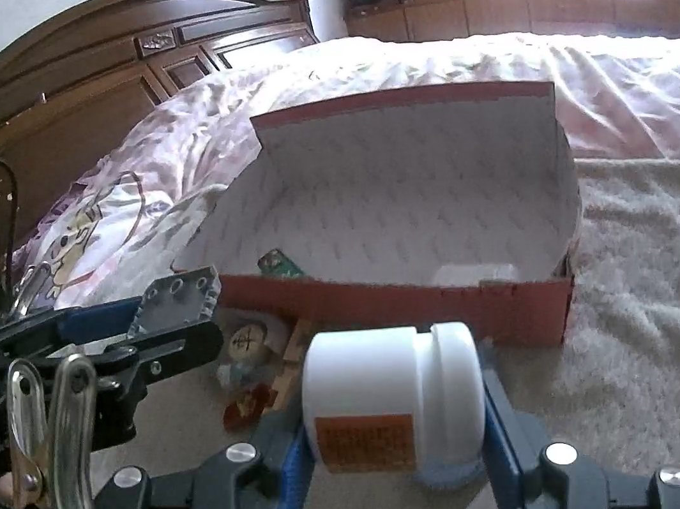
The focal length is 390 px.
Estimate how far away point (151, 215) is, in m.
0.529
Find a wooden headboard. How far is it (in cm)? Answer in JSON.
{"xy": [101, 67], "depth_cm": 81.4}
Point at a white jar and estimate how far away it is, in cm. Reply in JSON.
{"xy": [389, 398], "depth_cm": 8.7}
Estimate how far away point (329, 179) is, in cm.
37.3
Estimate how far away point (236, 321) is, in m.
0.263
